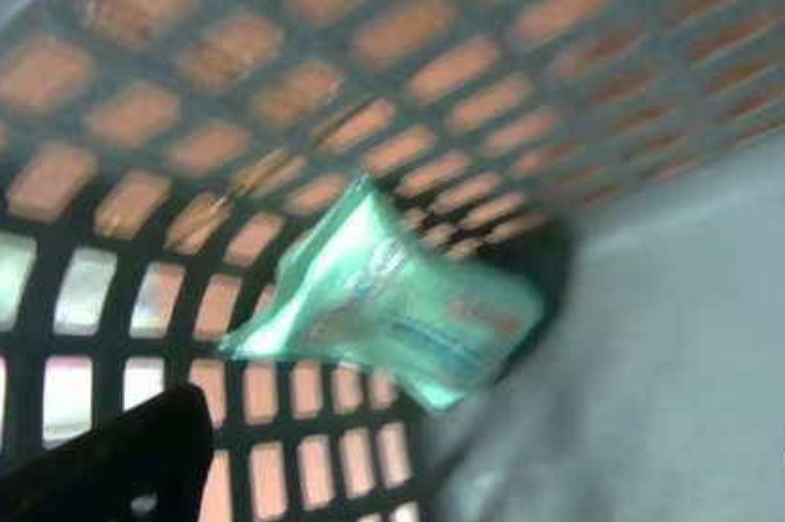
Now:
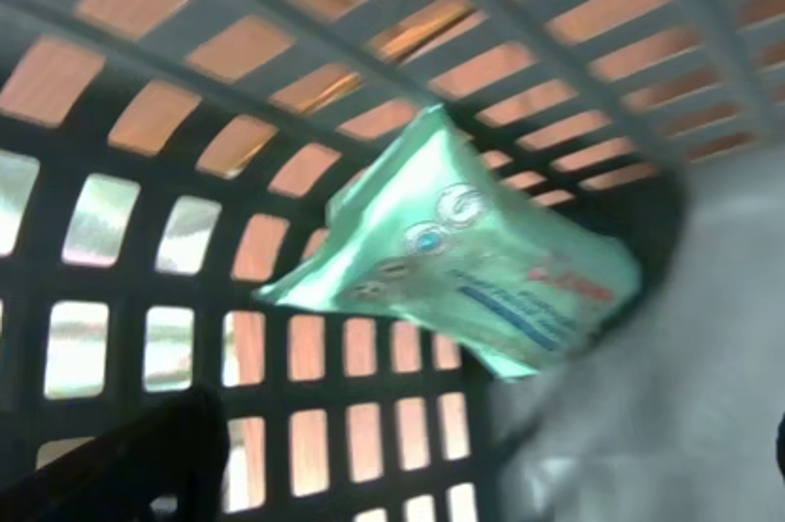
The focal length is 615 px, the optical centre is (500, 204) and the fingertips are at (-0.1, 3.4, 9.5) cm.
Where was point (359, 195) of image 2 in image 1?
[304, 253]
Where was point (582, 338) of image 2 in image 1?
[498, 363]
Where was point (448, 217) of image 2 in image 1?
[378, 266]
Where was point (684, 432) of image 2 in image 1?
[589, 436]
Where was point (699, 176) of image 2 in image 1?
[581, 221]
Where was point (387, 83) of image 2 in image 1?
[322, 162]
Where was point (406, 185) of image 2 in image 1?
[343, 243]
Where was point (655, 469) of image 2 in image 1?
[568, 472]
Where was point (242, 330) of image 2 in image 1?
[205, 377]
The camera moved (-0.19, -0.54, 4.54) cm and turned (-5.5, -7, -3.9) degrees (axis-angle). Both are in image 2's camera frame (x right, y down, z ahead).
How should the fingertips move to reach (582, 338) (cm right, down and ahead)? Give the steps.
Same point in image 1: (498, 363)
Lens distortion: small
Corrected for the turn = (498, 363) rotated by (5.5, 7, 3.9) degrees = (564, 304)
Shift in y = 304 - 338 = -34 px
Pixels from centre = 304 - 204 = 100 px
Depth = (focal length * move down - pixels from centre * move ahead) / shift = (615 * (-0.54) - 100 * 4.54) / (-34) = (-332.1 - 454) / (-34) = -786.1 / (-34) = 23.1 cm
Right of the camera = (x - centre x) * depth / focal length = (582 - 500) * 23.1 / 615 = 3.1 cm
Down from the camera = (y - centre y) * depth / focal length = (338 - 204) * 23.1 / 615 = 5.0 cm
Offset = (right, down, depth) - fingertips = (3.1, 5.0, 23.1) - (-0.1, 3.4, 9.5) = (3.2, 1.6, 13.6) cm
If I closed now, would that point be between the fingertips? no
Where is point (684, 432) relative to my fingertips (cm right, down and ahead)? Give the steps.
Same point in image 1: (589, 436)
Lens distortion: small
Corrected for the turn = (589, 436) rotated by (5.5, 7, 3.9) degrees = (649, 383)
Shift in y = 383 - 432 = -49 px
Pixels from centre = 383 - 204 = 179 px
Depth = (focal length * move down - pixels from centre * move ahead) / shift = (615 * (-0.54) - 179 * 4.54) / (-49) = (-332.1 - 812.66) / (-49) = -1144.76 / (-49) = 23.4 cm
Right of the camera = (x - centre x) * depth / focal length = (684 - 500) * 23.4 / 615 = 7.0 cm
Down from the camera = (y - centre y) * depth / focal length = (432 - 204) * 23.4 / 615 = 8.7 cm
Offset = (right, down, depth) - fingertips = (7.0, 8.7, 23.4) - (-0.1, 3.4, 9.5) = (7.1, 5.3, 13.9) cm
If I closed now, would that point be between the fingertips? no
